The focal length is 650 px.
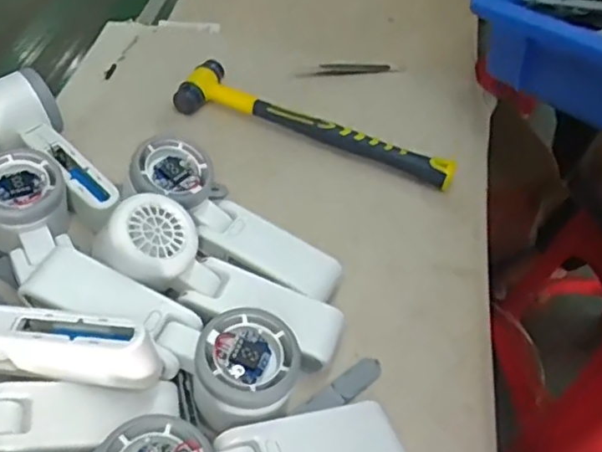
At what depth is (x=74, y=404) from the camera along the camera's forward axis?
0.350 meters

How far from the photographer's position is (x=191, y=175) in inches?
17.83

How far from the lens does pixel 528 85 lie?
0.573 metres

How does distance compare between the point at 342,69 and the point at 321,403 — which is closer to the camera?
the point at 321,403

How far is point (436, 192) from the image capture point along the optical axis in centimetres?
52.8

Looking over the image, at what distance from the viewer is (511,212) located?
1376 millimetres

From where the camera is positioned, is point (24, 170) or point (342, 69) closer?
point (24, 170)

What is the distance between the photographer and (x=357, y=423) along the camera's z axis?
37.5 cm

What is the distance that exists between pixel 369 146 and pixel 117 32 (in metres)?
0.289

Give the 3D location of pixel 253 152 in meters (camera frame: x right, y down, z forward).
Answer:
(-0.039, -0.060, 0.525)

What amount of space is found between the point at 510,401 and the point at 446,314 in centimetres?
80.9

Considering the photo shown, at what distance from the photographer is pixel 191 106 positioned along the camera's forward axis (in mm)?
549

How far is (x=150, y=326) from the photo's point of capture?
377mm

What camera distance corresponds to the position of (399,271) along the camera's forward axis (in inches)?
18.67

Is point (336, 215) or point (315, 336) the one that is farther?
point (336, 215)

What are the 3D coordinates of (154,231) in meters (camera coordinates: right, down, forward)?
(-0.091, 0.003, 0.399)

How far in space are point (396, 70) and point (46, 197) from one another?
36.4 centimetres

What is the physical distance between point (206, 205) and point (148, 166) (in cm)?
5.0

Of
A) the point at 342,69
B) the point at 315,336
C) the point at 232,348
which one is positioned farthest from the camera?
the point at 342,69

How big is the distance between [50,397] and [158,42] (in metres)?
0.394

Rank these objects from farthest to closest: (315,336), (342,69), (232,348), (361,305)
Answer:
(342,69) → (361,305) → (315,336) → (232,348)

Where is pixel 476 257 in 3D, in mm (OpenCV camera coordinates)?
(132, 23, 498)

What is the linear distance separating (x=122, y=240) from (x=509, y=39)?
0.355 m
